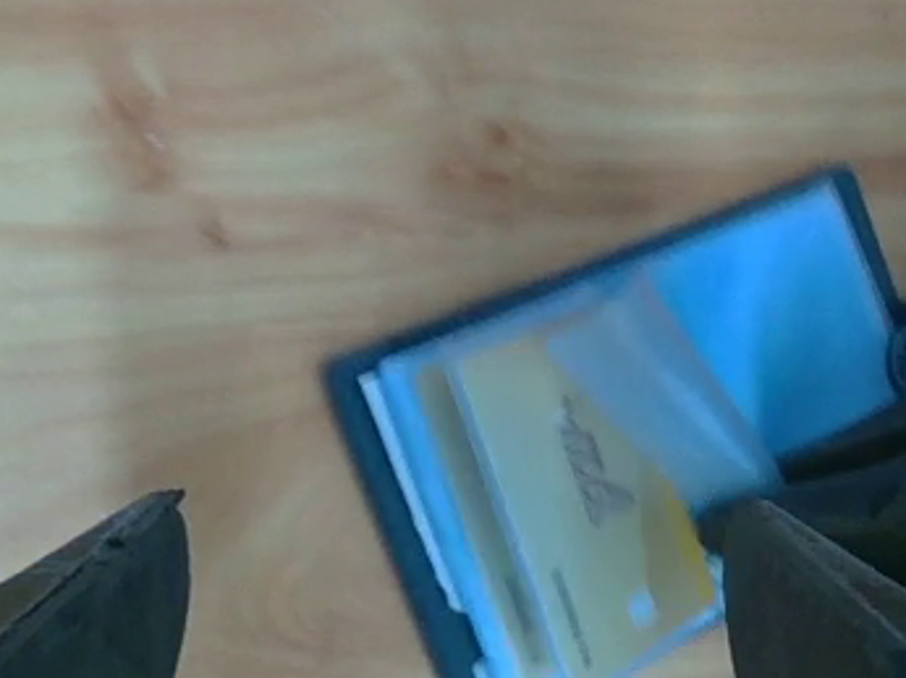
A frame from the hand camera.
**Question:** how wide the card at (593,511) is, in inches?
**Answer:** 1.7

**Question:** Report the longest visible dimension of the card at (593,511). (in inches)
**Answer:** 3.4

